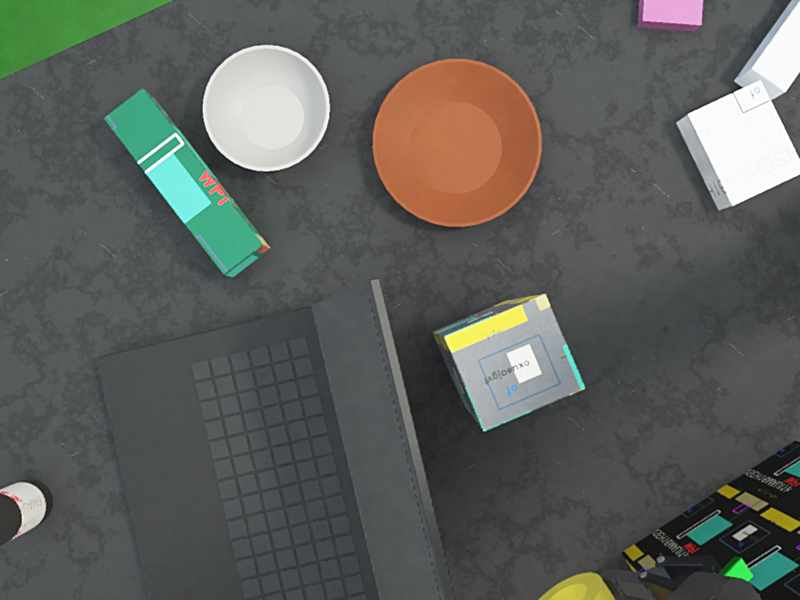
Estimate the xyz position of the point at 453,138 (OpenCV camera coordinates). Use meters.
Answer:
(0.052, -0.156, 0.711)

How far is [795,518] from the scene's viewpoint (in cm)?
58.3

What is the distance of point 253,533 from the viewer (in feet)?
2.274

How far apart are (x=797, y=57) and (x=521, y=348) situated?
1.355 feet

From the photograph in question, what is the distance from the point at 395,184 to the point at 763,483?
1.417 ft

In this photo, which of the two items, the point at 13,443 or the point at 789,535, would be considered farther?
the point at 13,443

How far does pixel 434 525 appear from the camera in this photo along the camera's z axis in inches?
20.19

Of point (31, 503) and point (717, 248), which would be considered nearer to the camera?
point (31, 503)

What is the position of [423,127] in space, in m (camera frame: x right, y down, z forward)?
(0.023, -0.166, 0.711)

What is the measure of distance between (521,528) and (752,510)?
0.667 feet

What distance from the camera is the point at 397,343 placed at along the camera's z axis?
2.329 feet

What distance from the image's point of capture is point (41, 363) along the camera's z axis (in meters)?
0.710

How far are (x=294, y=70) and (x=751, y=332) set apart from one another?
1.653 ft

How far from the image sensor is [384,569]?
0.648 meters

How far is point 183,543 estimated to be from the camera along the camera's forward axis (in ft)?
2.274

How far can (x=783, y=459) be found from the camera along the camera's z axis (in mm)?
685
